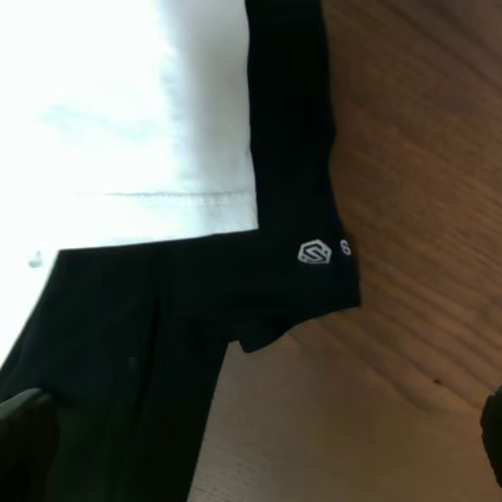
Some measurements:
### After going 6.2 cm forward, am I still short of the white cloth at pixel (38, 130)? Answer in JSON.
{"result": true}

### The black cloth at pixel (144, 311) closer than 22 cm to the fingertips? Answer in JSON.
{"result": true}

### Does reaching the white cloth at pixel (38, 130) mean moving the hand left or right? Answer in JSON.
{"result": "left"}

